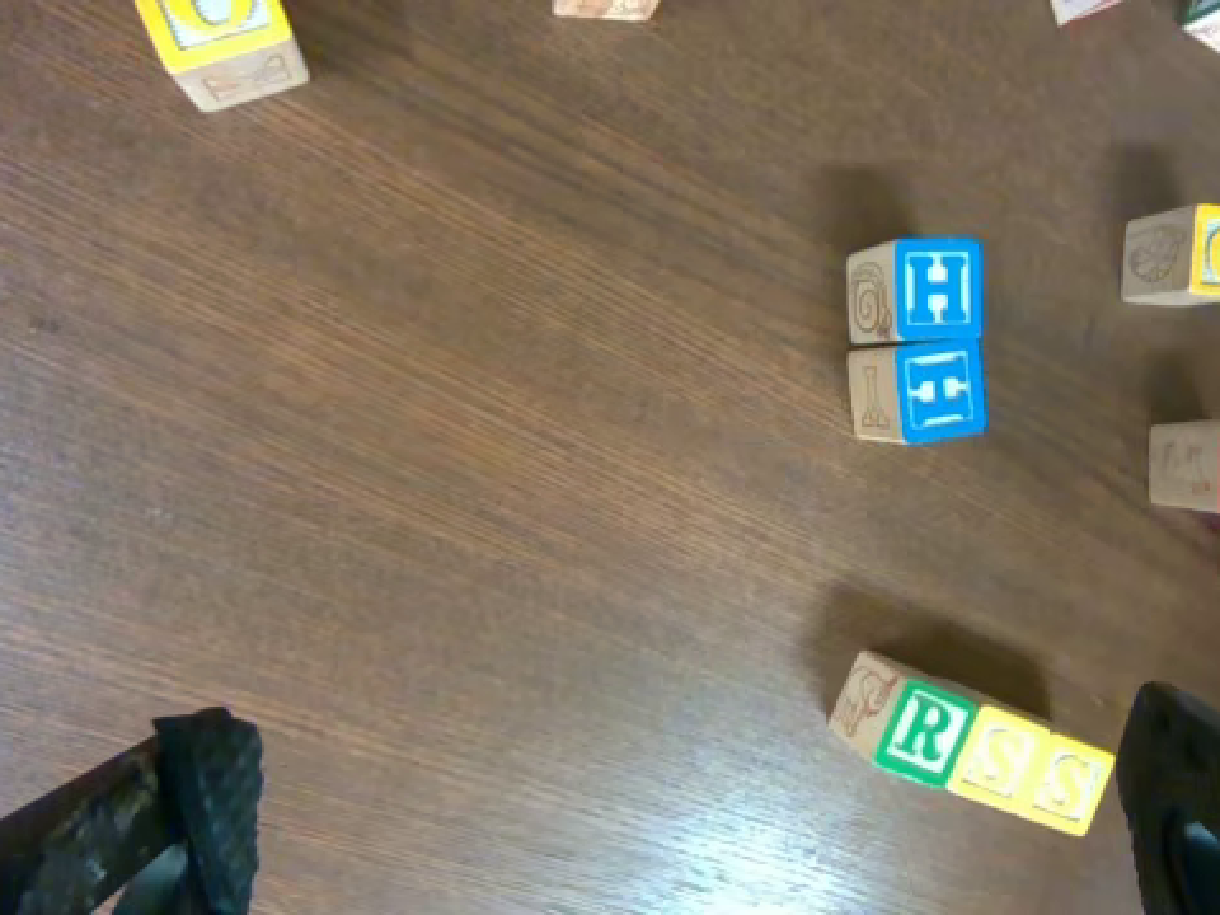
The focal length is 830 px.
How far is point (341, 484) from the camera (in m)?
0.241
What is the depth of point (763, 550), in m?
0.276
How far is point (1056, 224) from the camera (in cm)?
30.0
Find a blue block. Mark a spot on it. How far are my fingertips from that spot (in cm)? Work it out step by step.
Where the fingertips would meet: at (655, 753), depth ≈ 9.5 cm
Blue block: at (936, 367), depth ≈ 25.6 cm
Forward = object depth - fingertip depth = 25.6 - 9.5 = 16.1 cm
Right of the fingertips ≈ 8.6 cm
Down from the fingertips ≈ -6.3 cm
Distance = √(forward² + right² + down²) = √(16.1² + 8.6² + (-6.3)²) = 19.3 cm
